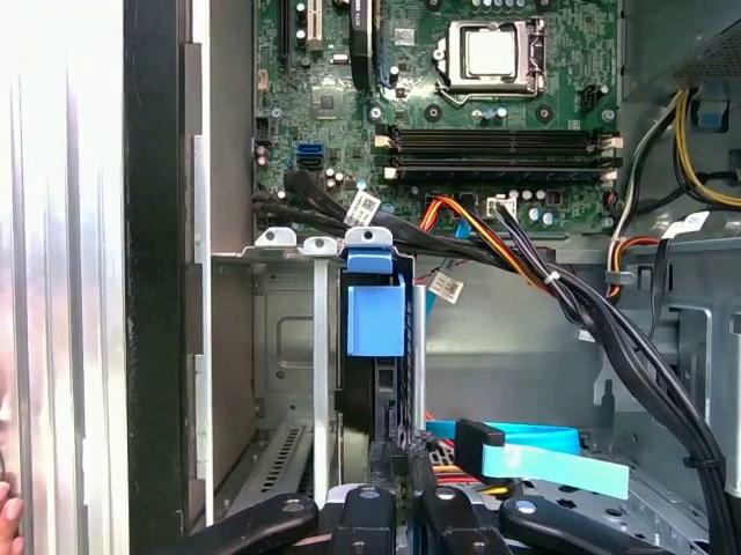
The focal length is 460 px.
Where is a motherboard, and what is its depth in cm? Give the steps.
Pixel: (479, 103)
Opposite edges: (256, 117), (616, 117)
Size in the image = 616 - 256 = 360 px
Actual size ≈ 24.2 cm
Depth = focal length × actual size / size in the image = 460 × 24.2 / 360 = 30.9 cm
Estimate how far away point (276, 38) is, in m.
0.31
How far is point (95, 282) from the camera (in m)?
0.33
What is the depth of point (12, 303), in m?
0.33
